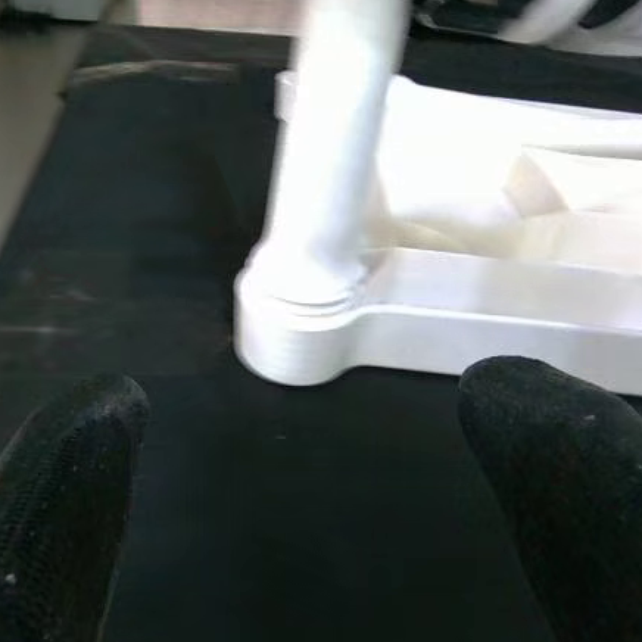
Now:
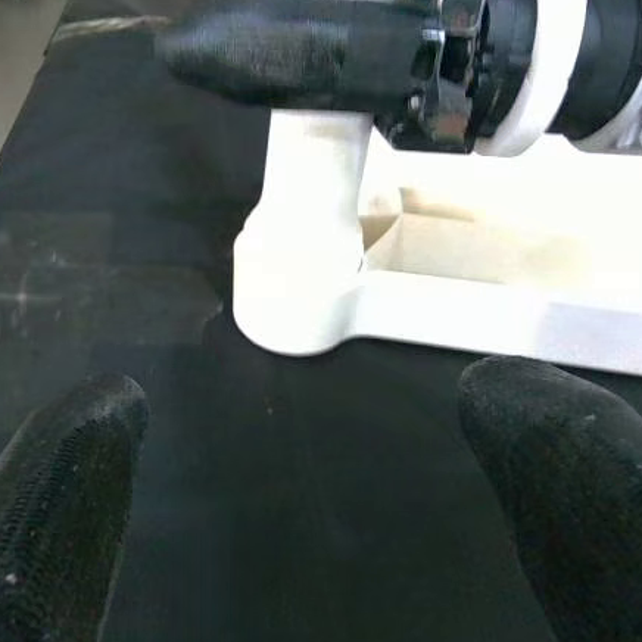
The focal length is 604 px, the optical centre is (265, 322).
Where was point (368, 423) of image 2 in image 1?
[370, 447]
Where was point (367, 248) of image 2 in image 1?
[368, 279]
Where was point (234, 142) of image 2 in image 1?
[243, 181]
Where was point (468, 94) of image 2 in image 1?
moved
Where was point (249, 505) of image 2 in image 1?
[258, 524]
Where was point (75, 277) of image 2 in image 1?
[94, 311]
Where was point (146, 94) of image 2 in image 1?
[159, 137]
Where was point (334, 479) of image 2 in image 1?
[338, 499]
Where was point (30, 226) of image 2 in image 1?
[51, 263]
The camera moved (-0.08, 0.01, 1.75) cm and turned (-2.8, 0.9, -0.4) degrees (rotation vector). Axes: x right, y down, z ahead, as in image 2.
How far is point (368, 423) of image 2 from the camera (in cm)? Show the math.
In image 1: (370, 447)
Lens distortion: small
Without the rotation = (370, 447) rotated by (2.8, -0.9, 0.4) degrees = (359, 417)
Disparity in x = 359 - 368 = -9 px, too small to triangulate
Depth by eye ≈ 24.1 cm
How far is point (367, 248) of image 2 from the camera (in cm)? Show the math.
In image 1: (368, 279)
Lens distortion: small
Without the rotation = (368, 279) rotated by (2.8, -0.9, 0.4) degrees = (359, 250)
Disparity in x = 359 - 367 = -8 px, too small to triangulate
Depth by eye ≈ 27.0 cm
